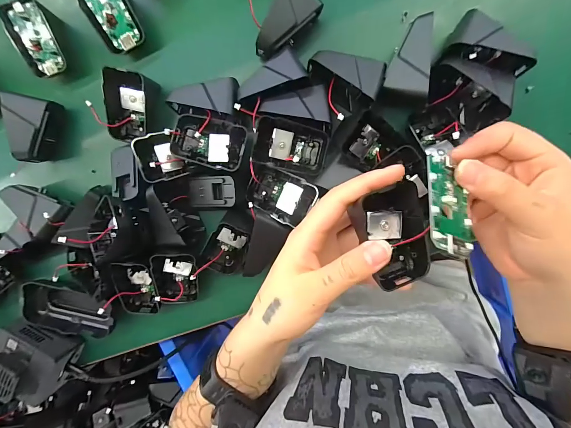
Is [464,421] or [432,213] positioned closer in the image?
[432,213]

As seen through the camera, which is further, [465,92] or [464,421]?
[465,92]

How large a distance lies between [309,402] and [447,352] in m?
0.17

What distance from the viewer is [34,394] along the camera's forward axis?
32.8 centimetres

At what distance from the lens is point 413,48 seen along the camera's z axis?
239 millimetres

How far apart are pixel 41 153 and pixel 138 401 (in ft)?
1.11

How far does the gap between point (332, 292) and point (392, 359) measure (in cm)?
13.5

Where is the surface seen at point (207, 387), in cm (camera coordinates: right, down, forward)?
(-7.2, 16.0, 26.8)

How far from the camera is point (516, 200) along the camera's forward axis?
17.2cm

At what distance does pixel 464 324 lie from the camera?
1.174 feet

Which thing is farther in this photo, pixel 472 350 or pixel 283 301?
pixel 472 350

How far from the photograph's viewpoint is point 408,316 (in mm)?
310

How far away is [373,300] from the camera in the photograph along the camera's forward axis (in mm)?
357

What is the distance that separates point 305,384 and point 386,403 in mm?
65

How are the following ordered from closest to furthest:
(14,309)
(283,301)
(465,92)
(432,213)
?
1. (432,213)
2. (283,301)
3. (465,92)
4. (14,309)

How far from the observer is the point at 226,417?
0.23m

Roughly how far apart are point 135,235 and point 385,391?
10.31 inches

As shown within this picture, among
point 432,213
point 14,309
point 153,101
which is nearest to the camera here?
point 432,213

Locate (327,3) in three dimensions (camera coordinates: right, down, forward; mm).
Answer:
(40, -201, 277)

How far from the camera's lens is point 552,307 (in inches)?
8.49

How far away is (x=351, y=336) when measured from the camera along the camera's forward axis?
0.33 m

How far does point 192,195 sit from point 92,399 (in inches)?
14.40

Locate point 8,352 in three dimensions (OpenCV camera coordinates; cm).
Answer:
(-30.5, 15.2, 32.0)
